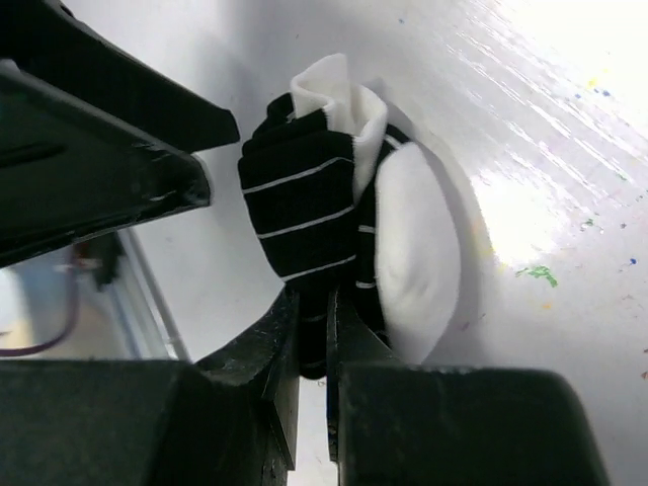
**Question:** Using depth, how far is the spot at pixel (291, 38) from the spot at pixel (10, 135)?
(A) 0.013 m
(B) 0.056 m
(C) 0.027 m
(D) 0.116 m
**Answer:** D

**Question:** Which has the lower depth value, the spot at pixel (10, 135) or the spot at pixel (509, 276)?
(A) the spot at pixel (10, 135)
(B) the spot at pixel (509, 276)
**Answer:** A

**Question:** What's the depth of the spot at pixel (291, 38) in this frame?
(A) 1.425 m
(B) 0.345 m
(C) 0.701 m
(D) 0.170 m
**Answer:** D

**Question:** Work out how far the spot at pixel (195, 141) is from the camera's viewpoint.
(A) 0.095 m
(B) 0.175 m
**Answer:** B

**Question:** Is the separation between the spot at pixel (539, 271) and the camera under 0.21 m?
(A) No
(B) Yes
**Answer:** B

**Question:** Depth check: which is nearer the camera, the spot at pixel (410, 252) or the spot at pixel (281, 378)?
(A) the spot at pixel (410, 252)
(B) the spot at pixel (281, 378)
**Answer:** B

